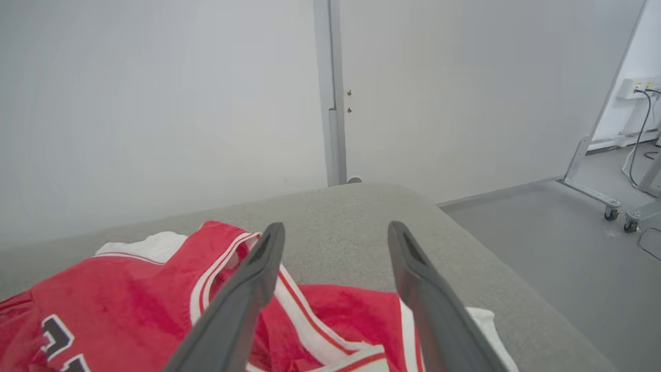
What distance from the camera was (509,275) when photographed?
256 mm

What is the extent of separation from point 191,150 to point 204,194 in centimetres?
9.5

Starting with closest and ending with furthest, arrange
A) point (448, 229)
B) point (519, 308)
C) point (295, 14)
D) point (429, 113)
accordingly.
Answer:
point (519, 308), point (448, 229), point (295, 14), point (429, 113)

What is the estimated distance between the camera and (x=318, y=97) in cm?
51.8

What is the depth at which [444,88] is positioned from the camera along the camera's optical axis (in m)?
0.634

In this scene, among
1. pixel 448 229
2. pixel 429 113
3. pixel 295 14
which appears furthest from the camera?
pixel 429 113

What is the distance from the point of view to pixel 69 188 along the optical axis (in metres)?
0.432

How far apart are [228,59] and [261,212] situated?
0.885 feet

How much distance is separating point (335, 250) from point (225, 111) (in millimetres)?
335

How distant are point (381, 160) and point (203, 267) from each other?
53.8 cm

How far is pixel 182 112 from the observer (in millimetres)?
442

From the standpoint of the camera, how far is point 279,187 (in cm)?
57.3

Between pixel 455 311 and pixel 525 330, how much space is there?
21.1 cm

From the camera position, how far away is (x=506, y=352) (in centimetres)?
19.4

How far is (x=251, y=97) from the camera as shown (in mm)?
472

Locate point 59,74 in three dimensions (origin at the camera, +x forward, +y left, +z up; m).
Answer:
(0.359, 0.401, 0.165)

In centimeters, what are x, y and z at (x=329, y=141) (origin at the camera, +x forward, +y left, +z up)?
(57.5, -0.1, 9.7)

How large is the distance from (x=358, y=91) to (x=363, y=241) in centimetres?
37.3

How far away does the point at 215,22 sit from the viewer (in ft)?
1.327

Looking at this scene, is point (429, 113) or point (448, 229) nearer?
point (448, 229)

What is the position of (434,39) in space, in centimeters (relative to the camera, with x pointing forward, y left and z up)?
(56.5, -23.7, 32.8)

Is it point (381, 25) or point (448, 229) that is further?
point (381, 25)

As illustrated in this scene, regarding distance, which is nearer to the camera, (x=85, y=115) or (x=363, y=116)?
(x=85, y=115)
